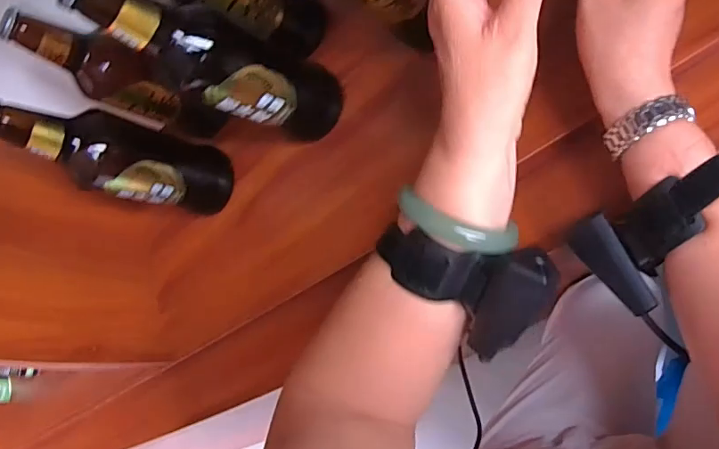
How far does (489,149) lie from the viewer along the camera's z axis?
291 millimetres

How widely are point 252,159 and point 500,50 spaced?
32.7cm

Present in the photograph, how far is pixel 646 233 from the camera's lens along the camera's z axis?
0.919ft

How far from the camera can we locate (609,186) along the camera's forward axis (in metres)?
0.357

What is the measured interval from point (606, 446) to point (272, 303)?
33.0cm

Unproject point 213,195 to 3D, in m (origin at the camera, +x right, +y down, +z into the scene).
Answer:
(-0.147, -0.025, 0.534)

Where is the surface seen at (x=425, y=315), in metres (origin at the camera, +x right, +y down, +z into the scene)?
(0.037, 0.054, 0.319)

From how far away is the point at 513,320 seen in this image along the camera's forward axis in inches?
12.28

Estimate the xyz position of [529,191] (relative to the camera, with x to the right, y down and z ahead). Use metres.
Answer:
(0.121, -0.023, 0.381)

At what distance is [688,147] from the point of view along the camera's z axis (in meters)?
0.257

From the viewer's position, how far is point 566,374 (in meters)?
0.510

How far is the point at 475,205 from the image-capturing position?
0.304m

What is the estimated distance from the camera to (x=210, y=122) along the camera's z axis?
58.2cm

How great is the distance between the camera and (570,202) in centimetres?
37.0
